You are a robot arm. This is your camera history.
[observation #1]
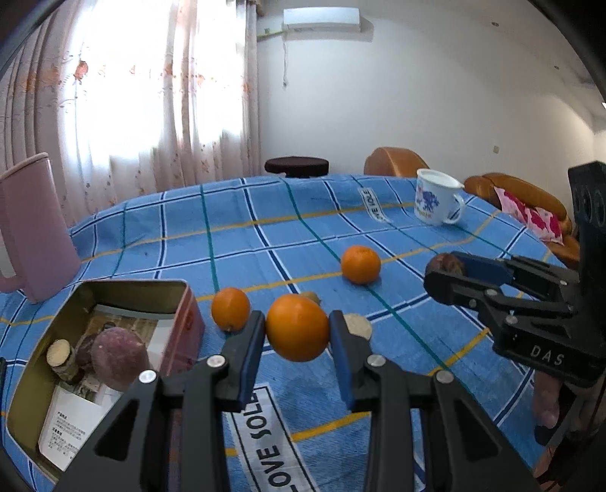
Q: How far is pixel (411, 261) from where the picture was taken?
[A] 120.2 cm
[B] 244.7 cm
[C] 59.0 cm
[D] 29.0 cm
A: [D] 29.0 cm
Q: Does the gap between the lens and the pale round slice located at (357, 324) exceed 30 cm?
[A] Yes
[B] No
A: [B] No
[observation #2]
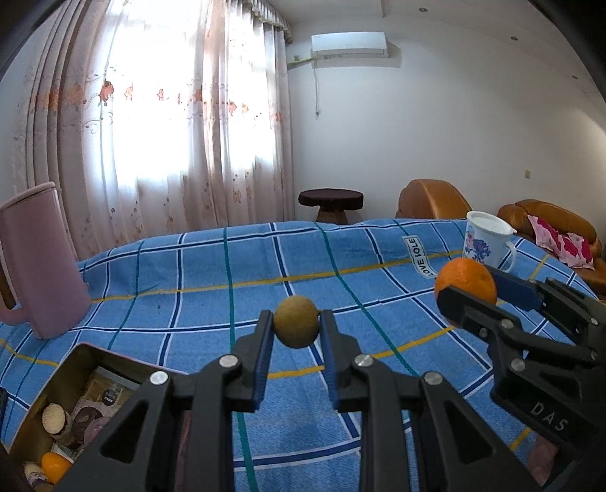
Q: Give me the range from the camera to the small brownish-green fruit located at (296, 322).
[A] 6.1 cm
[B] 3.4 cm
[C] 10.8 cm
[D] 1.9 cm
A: [C] 10.8 cm
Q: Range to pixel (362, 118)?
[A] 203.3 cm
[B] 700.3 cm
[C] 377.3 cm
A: [A] 203.3 cm
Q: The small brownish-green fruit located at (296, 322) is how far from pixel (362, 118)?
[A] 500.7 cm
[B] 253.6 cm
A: [B] 253.6 cm
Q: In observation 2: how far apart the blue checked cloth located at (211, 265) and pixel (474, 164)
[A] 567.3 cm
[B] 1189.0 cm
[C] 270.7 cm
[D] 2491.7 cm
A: [C] 270.7 cm
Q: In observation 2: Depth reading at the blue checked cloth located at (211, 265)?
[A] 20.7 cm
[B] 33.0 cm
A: [B] 33.0 cm
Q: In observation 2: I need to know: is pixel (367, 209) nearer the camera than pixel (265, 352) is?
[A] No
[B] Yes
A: [A] No
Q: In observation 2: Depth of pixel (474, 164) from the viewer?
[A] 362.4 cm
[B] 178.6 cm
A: [B] 178.6 cm
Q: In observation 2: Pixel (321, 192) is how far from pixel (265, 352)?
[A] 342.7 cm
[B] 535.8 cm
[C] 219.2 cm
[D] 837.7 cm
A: [C] 219.2 cm
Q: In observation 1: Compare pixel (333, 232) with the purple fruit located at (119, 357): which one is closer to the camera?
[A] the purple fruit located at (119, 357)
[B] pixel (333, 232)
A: [A] the purple fruit located at (119, 357)
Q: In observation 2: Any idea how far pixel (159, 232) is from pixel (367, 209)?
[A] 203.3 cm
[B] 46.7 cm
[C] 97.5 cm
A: [A] 203.3 cm
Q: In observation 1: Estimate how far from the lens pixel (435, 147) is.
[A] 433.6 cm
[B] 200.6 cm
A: [B] 200.6 cm
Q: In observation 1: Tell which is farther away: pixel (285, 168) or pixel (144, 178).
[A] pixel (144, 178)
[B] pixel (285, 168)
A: [B] pixel (285, 168)
